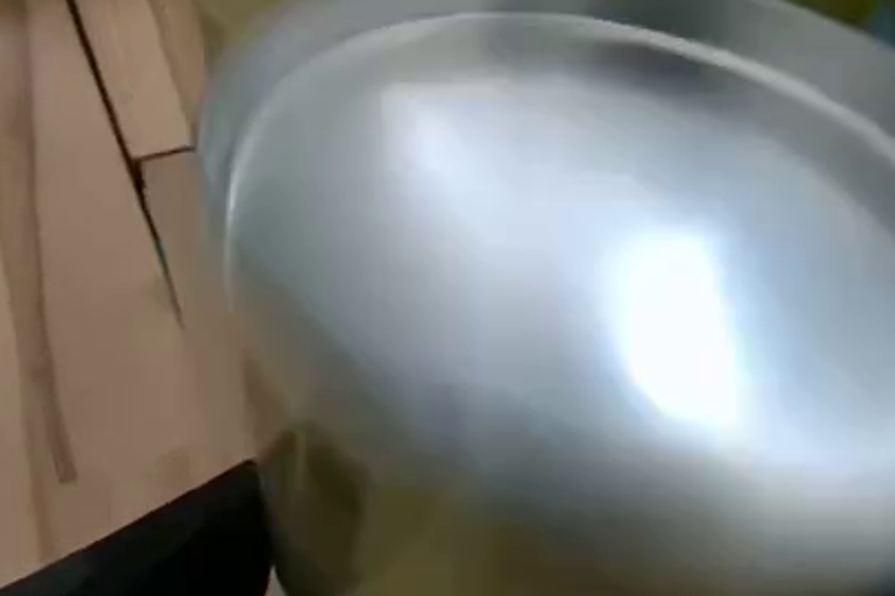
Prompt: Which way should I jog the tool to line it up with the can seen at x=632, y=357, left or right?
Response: right

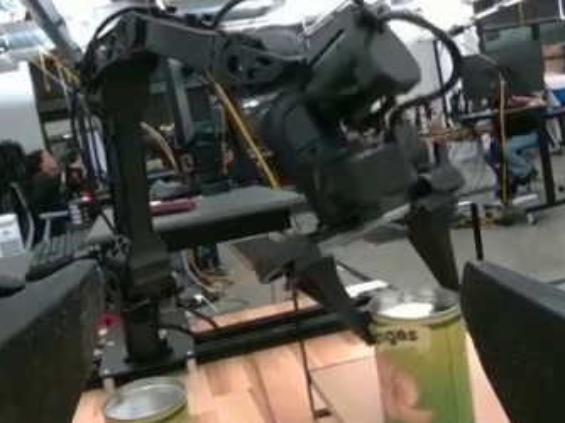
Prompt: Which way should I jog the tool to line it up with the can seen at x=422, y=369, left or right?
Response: right

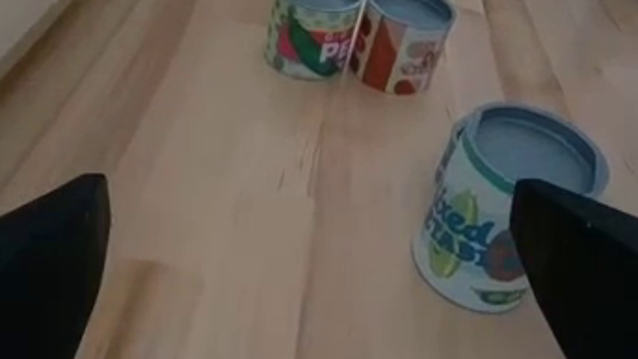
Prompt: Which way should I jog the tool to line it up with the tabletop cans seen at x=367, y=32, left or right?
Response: right

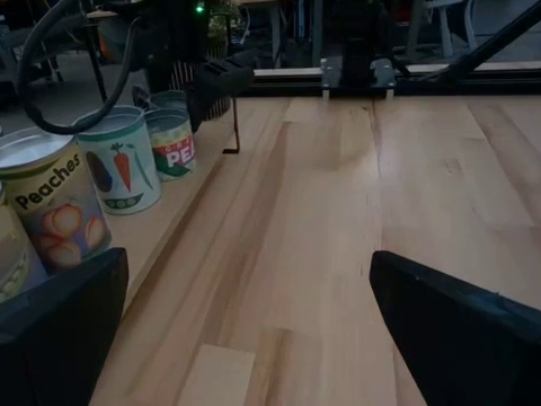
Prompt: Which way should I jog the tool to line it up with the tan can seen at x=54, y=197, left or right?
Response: left

